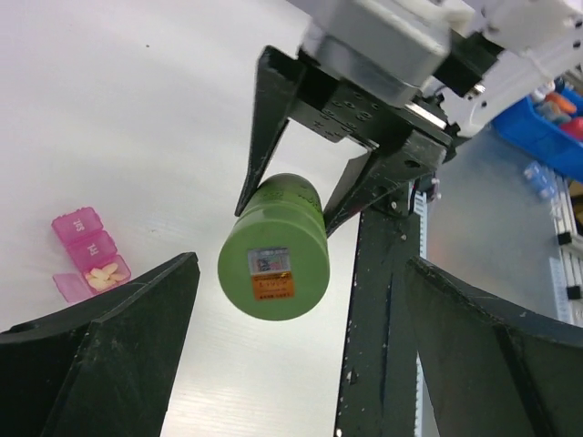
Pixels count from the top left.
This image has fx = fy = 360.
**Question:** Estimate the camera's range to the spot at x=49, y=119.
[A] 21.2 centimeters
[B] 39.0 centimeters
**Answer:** [B]

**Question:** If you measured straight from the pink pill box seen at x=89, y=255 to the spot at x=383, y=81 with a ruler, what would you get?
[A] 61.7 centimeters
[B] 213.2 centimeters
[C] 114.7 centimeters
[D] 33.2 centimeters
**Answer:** [D]

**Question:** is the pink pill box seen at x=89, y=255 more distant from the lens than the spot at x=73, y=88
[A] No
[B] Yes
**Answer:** [A]

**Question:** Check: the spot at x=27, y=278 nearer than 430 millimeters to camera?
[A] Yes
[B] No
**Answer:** [A]

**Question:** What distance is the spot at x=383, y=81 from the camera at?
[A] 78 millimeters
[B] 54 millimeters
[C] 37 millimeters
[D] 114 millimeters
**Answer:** [D]

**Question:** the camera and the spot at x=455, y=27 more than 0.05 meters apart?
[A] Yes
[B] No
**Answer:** [A]

